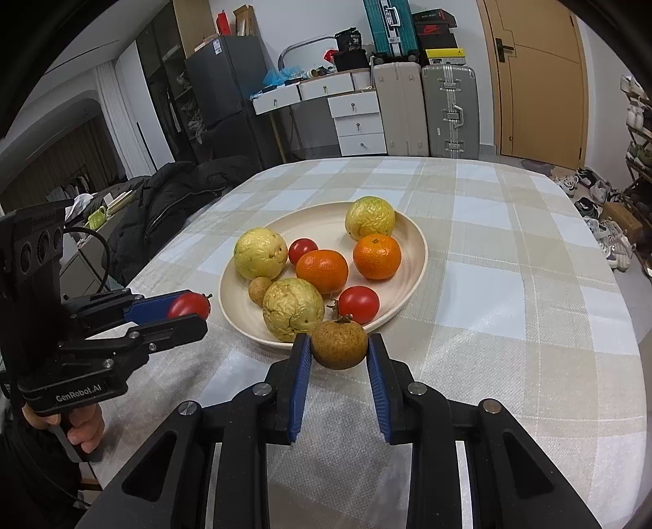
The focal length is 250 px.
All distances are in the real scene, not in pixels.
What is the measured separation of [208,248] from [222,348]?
0.706 feet

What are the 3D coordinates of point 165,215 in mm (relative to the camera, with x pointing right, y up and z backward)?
(-554, 212, -645)

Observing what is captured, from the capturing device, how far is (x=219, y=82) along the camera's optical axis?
146.6 centimetres

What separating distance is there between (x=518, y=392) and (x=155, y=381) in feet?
1.045

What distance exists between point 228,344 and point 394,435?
0.624 ft

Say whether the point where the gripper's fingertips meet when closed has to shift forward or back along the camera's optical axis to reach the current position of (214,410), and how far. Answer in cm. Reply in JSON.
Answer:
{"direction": "back", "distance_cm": 5.9}

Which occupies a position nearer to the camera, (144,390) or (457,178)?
(144,390)

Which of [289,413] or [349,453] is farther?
[349,453]

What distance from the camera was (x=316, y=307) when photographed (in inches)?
6.92

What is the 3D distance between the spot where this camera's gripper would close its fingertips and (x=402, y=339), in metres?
0.072

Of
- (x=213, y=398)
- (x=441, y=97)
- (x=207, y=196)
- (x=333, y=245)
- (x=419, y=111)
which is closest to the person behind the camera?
(x=213, y=398)

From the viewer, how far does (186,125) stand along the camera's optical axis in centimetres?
200.4

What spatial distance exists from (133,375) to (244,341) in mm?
161

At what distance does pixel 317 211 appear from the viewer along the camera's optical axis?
31.2 centimetres

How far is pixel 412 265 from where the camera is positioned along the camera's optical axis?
0.735 feet

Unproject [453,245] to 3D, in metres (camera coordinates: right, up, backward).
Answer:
(0.124, 0.039, -0.247)

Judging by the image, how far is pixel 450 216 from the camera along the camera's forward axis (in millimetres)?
288

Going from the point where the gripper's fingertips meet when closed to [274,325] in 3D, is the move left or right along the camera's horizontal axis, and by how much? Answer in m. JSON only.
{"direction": "left", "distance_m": 0.046}

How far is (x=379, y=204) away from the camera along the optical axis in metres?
0.240

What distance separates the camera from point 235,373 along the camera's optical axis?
0.187 metres

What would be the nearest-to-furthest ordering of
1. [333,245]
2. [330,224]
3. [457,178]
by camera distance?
[333,245] < [330,224] < [457,178]

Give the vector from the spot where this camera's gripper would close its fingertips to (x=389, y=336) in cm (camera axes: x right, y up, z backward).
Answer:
(3.9, -0.6, -5.7)

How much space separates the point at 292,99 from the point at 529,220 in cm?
191.6

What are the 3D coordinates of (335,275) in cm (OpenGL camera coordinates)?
(-0.2, 0.5, -19.6)

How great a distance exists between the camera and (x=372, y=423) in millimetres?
141

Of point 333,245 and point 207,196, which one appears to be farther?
point 207,196

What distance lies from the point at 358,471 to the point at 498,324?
0.491 ft
